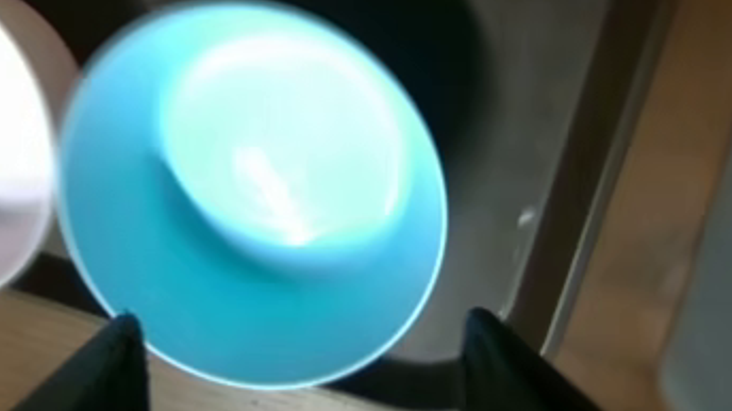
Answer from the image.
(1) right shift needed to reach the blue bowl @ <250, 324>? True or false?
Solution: False.
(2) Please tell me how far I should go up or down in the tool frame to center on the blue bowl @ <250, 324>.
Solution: Down by 79 mm.
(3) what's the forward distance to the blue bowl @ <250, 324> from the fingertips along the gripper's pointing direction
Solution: 100 mm.
